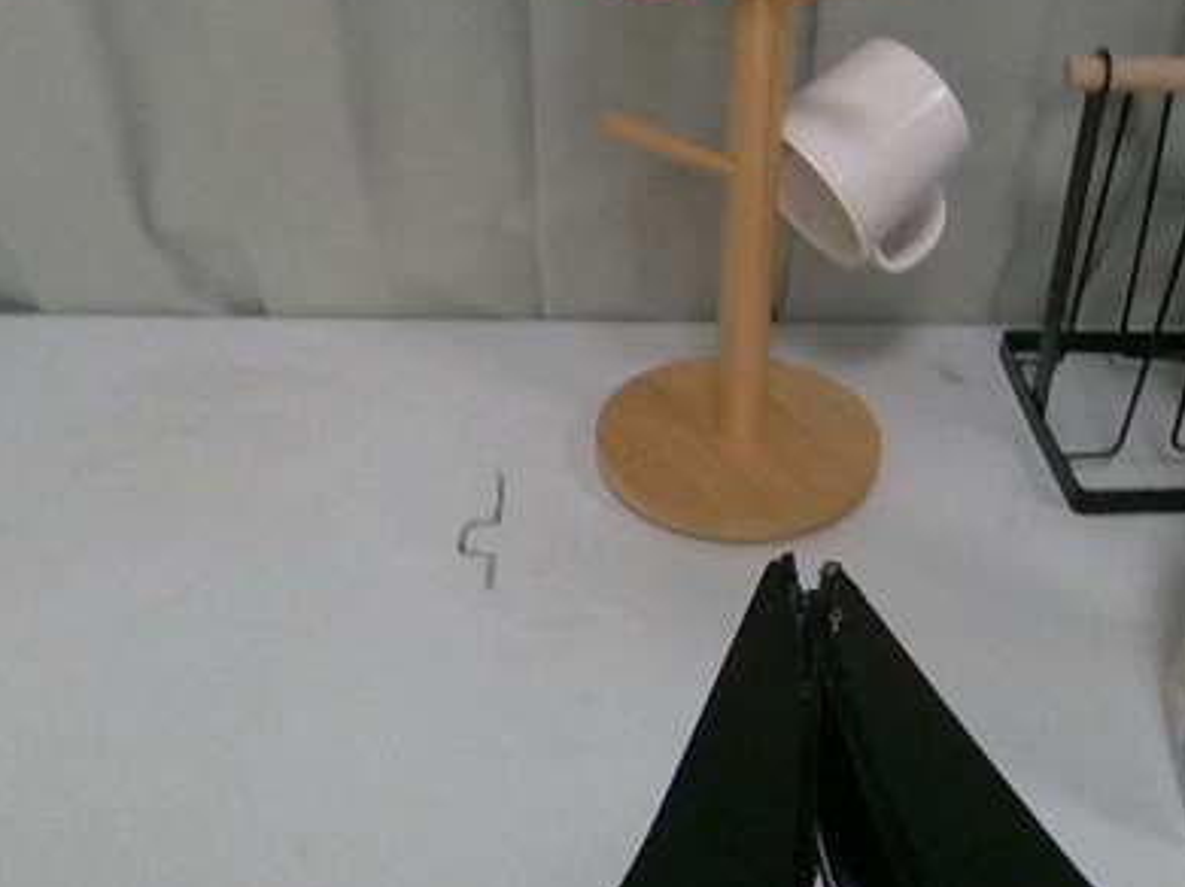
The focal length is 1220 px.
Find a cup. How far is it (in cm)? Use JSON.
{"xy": [876, 129], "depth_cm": 47.3}
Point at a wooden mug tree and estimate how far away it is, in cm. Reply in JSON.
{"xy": [736, 441], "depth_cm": 53.0}
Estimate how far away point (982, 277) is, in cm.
62.5
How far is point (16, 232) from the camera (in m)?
0.602
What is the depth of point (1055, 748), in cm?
41.3
